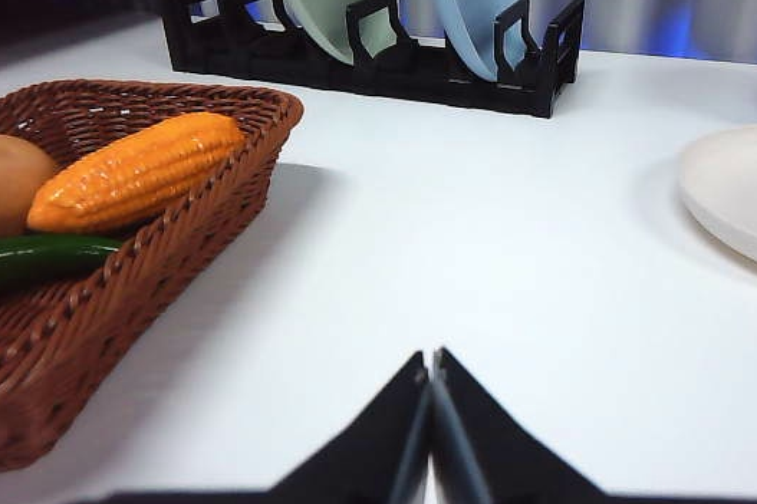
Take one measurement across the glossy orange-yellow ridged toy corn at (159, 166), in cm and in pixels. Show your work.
Actual size: about 12.6 cm
Endpoints: (27, 224), (243, 131)
Size in pixels = sqrt((243 - 27)^2 + (224 - 131)^2) = 235 px
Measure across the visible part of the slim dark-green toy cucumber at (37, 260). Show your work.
Actual size: about 2.3 cm
Endpoints: (29, 234), (43, 281)
Size in pixels = sqrt((43 - 29)^2 + (281 - 234)^2) = 49 px
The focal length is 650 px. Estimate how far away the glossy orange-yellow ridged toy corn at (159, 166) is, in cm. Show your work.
Depth = focal length * actual size / size in pixels = 650 * 12.6 / 235 = 34.9 cm
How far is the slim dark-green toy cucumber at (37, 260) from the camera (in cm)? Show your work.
Depth = focal length * actual size / size in pixels = 650 * 2.3 / 49 = 30.5 cm
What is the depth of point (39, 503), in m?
0.227
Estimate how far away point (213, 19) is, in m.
0.669
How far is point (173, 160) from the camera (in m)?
0.347
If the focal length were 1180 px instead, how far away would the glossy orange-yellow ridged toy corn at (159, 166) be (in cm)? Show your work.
Depth = focal length * actual size / size in pixels = 1180 * 12.6 / 235 = 63.3 cm
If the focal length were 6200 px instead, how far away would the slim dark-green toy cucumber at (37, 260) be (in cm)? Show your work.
Depth = focal length * actual size / size in pixels = 6200 * 2.3 / 49 = 291.0 cm
